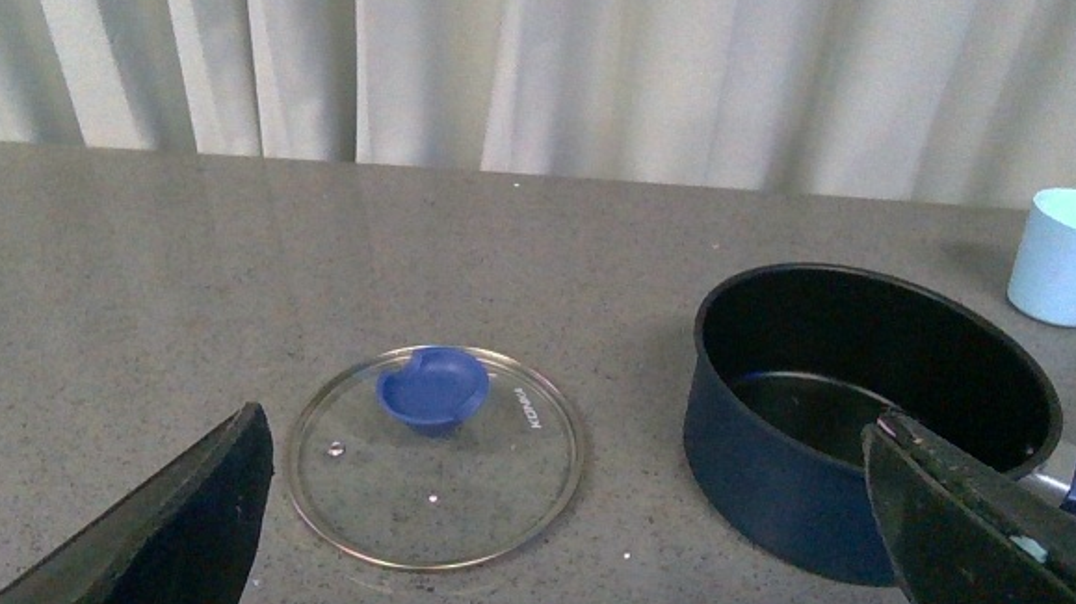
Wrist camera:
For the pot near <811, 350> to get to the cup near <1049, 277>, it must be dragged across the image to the right.
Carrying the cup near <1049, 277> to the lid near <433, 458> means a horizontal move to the left in the frame.
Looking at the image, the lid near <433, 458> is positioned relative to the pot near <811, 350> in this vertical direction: down.
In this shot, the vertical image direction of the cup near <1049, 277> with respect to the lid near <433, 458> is up.
